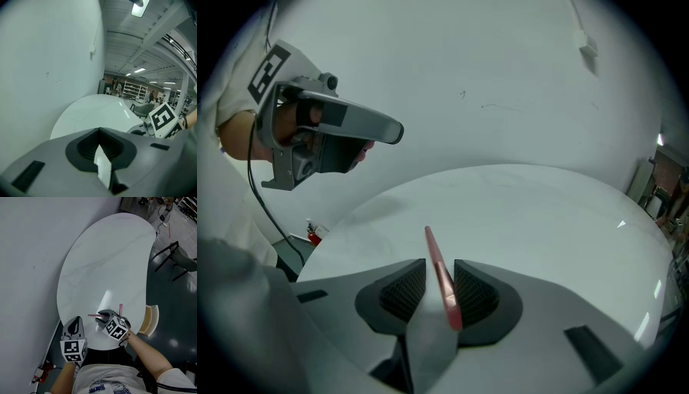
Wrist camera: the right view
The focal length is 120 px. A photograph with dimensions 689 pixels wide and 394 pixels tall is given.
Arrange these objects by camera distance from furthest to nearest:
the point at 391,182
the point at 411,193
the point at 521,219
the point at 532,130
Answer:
the point at 391,182 → the point at 532,130 → the point at 411,193 → the point at 521,219

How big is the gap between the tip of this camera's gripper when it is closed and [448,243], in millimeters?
42

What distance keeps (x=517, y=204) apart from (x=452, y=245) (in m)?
0.15

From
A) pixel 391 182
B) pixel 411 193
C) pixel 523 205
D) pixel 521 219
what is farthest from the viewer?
pixel 391 182

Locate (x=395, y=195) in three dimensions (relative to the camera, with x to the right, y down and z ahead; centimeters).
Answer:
(-10.5, -1.7, 25.7)

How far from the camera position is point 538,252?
0.12 m

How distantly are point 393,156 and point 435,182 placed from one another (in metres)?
0.22

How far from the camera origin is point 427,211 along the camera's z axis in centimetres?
20.0

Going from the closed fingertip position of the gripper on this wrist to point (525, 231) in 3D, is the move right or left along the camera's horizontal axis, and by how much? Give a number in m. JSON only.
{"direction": "right", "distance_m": 0.130}

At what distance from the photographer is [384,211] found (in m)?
0.21

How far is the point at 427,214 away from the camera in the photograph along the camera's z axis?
0.20m

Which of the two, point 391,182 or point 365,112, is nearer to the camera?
point 365,112

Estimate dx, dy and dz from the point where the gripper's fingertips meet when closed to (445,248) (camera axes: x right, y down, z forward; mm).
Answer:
(12, 4, 33)

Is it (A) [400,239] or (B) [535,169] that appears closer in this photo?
(A) [400,239]

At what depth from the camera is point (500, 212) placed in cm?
18.2

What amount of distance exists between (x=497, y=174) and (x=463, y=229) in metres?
0.23

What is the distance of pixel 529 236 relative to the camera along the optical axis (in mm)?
137

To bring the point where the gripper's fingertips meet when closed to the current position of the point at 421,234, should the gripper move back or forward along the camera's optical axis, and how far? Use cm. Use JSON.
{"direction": "forward", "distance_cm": 5.5}

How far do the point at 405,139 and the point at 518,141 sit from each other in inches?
15.15

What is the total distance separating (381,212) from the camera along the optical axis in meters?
0.21

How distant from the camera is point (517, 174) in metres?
0.30

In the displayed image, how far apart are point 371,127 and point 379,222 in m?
0.15

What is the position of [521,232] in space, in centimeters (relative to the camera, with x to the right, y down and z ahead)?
(11.6, 4.4, 14.4)

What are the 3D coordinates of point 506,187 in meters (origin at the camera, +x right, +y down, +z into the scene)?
(0.150, -0.034, 0.245)

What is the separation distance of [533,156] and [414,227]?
0.46m

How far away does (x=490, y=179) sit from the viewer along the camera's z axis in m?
0.28

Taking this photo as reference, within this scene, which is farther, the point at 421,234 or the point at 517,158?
the point at 517,158
